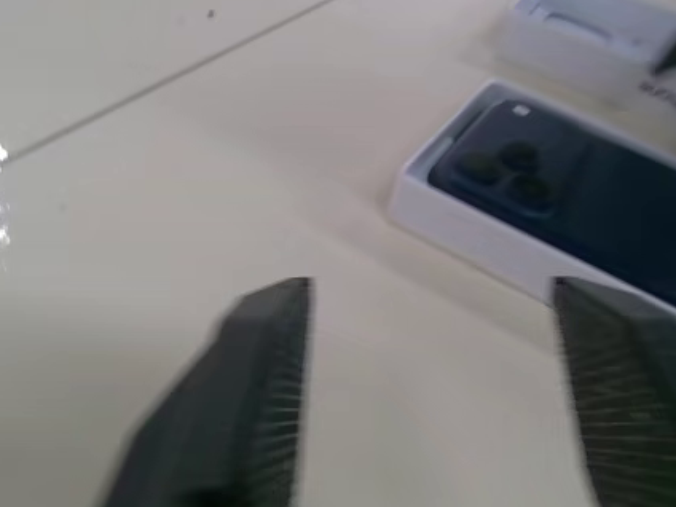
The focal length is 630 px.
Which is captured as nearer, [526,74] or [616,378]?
[616,378]

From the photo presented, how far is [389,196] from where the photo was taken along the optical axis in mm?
226

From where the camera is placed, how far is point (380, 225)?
0.21 metres

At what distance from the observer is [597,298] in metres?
0.09

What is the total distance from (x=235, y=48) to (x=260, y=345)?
0.774 ft

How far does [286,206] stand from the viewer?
21.6 cm

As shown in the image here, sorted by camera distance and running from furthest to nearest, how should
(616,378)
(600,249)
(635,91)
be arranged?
(635,91), (600,249), (616,378)

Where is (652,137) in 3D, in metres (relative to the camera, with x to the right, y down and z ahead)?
(0.150, -0.055, 0.289)

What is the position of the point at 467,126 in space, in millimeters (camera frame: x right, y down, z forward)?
(48, -47, 231)

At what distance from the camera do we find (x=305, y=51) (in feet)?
0.97

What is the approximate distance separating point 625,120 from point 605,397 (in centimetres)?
25.6

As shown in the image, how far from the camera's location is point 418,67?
303mm

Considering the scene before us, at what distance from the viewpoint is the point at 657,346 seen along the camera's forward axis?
71 millimetres

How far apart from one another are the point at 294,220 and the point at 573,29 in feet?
0.81

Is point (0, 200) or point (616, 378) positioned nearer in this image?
point (616, 378)

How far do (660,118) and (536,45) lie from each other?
7.1 centimetres

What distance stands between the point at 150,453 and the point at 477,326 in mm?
139

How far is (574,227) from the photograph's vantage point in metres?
0.20

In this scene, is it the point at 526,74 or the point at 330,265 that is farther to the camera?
the point at 526,74

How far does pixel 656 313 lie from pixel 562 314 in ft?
0.07

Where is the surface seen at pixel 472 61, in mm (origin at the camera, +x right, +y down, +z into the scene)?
(70, -99, 320)

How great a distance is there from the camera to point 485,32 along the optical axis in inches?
13.68

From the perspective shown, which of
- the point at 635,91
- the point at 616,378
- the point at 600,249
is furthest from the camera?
the point at 635,91
